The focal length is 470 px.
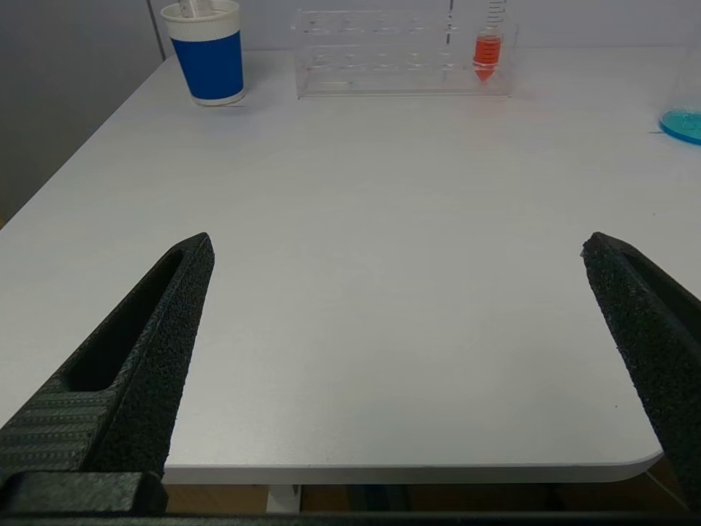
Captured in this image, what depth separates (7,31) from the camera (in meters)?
0.696

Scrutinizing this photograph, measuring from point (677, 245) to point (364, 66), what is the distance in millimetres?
368

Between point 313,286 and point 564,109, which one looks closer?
point 313,286

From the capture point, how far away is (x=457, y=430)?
224 millimetres

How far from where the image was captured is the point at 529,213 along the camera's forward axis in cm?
35.6

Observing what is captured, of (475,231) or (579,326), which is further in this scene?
(475,231)

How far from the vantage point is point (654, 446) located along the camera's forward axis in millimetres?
216

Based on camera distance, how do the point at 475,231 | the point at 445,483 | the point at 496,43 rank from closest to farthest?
the point at 445,483 → the point at 475,231 → the point at 496,43

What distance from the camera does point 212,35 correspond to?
0.470 metres

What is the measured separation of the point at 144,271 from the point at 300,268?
0.343ft

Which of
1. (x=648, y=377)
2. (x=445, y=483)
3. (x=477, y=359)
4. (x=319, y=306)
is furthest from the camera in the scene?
(x=319, y=306)

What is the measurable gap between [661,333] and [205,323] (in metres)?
0.243

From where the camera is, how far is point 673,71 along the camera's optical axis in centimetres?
57.3

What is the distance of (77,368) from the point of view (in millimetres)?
80

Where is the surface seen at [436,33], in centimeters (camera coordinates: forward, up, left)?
(60.5, 29.9, -11.2)

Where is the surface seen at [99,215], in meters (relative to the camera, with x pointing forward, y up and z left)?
(0.369, 0.037, 0.195)

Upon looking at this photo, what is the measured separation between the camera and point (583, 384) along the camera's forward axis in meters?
0.240

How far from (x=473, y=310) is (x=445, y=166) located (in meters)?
0.171

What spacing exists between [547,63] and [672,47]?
0.210m

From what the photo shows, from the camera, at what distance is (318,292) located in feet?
0.980

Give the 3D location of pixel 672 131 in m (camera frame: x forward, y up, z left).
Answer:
(0.441, 0.126, -0.311)

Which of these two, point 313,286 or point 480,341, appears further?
point 313,286

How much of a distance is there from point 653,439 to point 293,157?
34.1 cm
